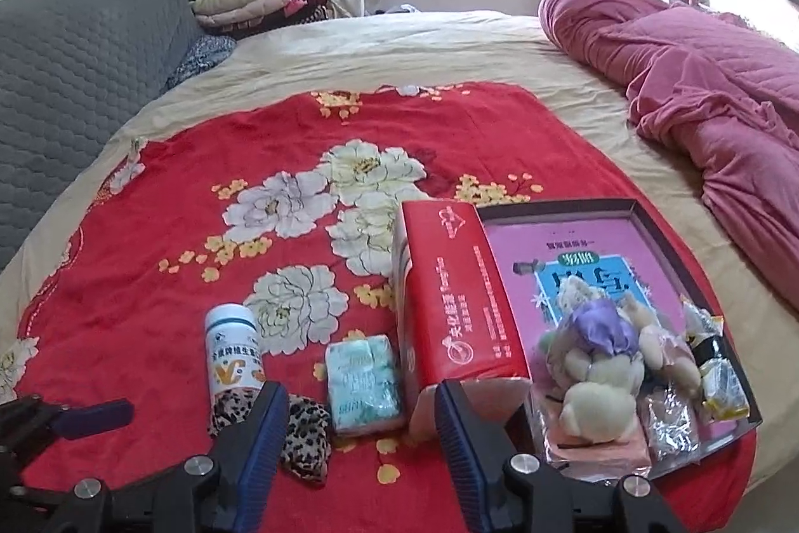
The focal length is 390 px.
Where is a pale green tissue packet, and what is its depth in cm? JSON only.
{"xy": [360, 367], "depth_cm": 29.5}
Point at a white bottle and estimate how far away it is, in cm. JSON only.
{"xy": [233, 350], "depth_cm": 30.7}
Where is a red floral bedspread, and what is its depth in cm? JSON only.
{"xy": [201, 224], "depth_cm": 50.3}
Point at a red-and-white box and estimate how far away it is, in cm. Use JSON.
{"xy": [455, 319], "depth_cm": 24.8}
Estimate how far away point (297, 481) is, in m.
0.250
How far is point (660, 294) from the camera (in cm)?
32.1
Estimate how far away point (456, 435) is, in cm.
9.5
